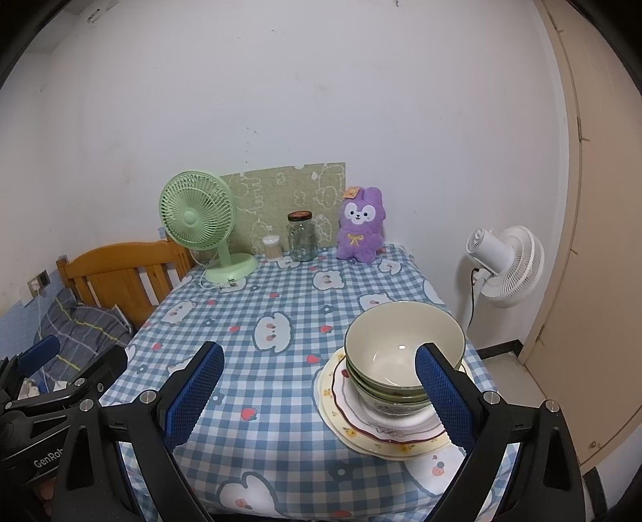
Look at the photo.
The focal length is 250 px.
Looking at this photo, is the point at 347,465 or the white floor fan at 508,265 farther from where the picture was taken? Reply in plain English. The white floor fan at 508,265 is the more distant one.
Looking at this photo, is the point at 303,229 or the point at 398,390 farther from where the picture was taken? Reply in plain English. The point at 303,229 is the more distant one.
Looking at this photo, is the point at 288,439 or the point at 486,142 farther from where the picture was taken? Reply in plain English. The point at 486,142 is the more distant one.
Looking at this photo, is the point at 130,288 or the point at 159,320 farther from where the picture was taken? Reply in plain English. The point at 130,288 is the more distant one.
